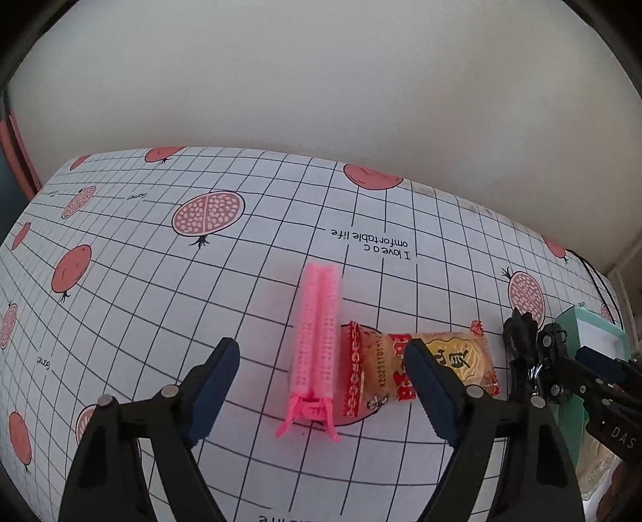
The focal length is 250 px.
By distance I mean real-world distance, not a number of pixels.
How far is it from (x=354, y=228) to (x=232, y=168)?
157mm

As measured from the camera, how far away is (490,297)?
17.9 centimetres

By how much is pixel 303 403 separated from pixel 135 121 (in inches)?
21.70

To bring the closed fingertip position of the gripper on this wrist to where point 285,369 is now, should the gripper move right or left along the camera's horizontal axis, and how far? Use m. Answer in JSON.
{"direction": "left", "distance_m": 0.020}

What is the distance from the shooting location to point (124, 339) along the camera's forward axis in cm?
13.6

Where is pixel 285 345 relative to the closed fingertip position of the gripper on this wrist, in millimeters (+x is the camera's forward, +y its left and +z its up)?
(19, 21, -9)

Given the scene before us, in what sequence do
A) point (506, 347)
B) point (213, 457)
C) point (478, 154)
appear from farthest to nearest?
1. point (478, 154)
2. point (506, 347)
3. point (213, 457)

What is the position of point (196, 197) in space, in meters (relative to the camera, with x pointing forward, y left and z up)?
(0.220, 0.125, 0.080)

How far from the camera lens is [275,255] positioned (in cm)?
18.6

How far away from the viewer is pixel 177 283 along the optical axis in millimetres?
166

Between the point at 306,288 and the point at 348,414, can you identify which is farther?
the point at 306,288

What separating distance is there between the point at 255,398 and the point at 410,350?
9.2 centimetres

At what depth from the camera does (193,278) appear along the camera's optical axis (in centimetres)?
16.9

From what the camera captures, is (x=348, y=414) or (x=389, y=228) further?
(x=389, y=228)

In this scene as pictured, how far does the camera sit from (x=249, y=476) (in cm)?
10.1

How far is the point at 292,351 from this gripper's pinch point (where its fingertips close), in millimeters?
26

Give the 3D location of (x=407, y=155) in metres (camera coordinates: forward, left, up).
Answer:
(0.305, -0.126, 0.170)

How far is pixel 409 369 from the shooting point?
95 mm

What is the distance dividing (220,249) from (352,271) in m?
0.11

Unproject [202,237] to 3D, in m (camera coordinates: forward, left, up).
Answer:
(0.191, 0.099, 0.032)

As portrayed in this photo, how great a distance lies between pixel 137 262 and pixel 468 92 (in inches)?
16.23

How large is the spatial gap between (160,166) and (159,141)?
180mm

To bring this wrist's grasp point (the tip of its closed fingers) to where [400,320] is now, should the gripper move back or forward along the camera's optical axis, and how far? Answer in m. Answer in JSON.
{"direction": "forward", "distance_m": 0.033}

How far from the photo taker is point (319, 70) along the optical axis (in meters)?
0.23

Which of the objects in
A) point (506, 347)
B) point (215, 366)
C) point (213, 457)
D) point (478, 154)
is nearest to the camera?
point (215, 366)

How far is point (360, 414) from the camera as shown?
12.8 cm

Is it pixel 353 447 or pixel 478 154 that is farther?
pixel 478 154
